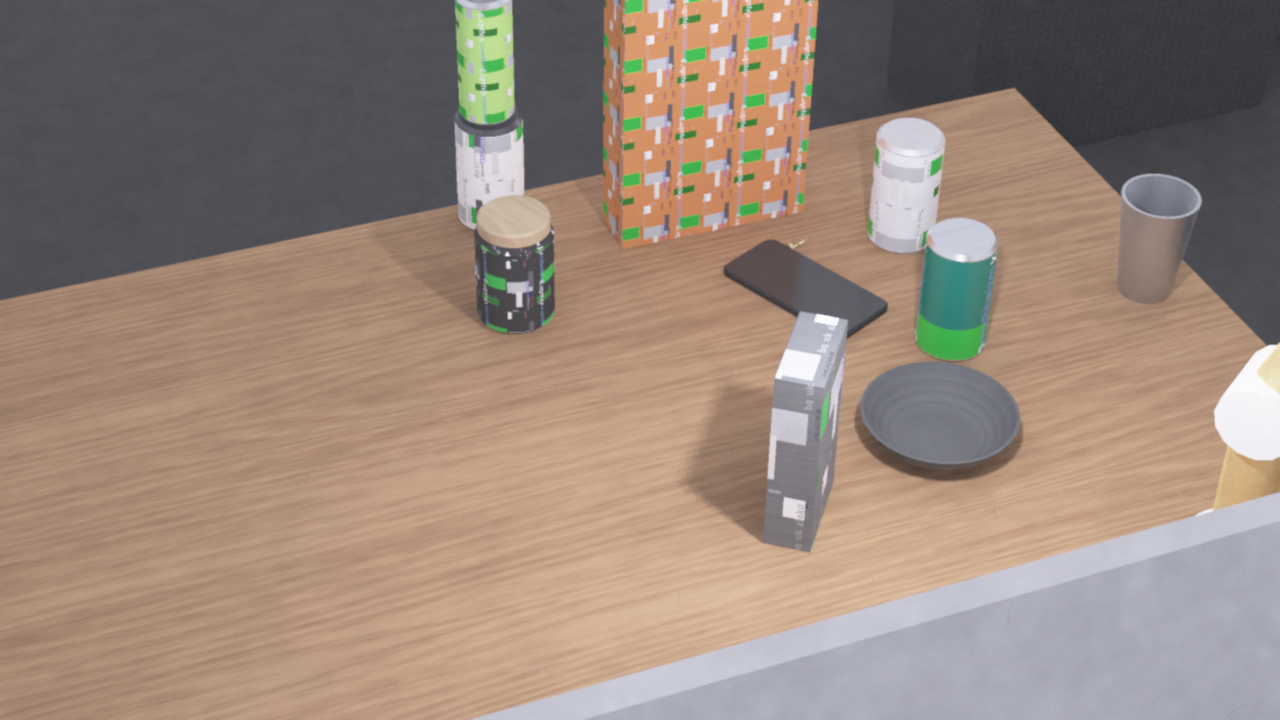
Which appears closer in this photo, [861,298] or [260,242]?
[861,298]

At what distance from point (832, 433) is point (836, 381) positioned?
0.193 feet

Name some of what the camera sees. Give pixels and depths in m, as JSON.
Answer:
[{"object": "jar", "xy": [514, 264], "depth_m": 2.072}, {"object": "bowl", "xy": [940, 415], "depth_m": 2.040}]

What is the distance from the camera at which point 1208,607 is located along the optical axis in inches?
49.91

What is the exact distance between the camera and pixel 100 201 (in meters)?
3.711

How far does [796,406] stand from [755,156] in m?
0.480

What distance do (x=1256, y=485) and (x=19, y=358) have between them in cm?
110.5

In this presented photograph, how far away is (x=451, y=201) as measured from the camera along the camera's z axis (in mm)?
3726

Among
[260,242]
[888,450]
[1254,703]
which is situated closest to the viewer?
[1254,703]

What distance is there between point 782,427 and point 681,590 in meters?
0.162

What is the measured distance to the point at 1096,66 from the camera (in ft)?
12.425

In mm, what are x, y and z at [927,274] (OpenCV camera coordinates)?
(262, -78, 2065)

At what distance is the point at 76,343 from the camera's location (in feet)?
6.920

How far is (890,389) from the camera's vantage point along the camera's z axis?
204.4 centimetres

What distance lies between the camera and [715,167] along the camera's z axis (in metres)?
2.217

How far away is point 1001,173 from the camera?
2353mm

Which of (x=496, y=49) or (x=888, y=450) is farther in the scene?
(x=496, y=49)

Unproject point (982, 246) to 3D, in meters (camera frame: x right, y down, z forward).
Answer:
(0.308, -0.102, 2.042)
